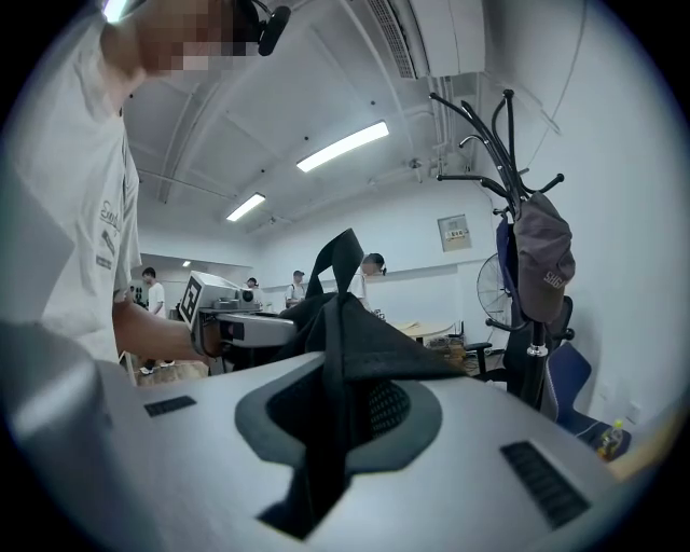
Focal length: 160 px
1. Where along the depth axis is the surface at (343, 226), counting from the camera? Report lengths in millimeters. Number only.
3191
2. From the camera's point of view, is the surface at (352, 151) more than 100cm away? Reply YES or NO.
YES.
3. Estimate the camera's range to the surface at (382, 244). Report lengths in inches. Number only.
111.0
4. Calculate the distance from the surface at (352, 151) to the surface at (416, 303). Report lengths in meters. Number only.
2.588
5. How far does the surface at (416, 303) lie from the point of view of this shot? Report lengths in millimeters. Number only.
2528
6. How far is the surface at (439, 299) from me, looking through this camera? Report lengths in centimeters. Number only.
237.2
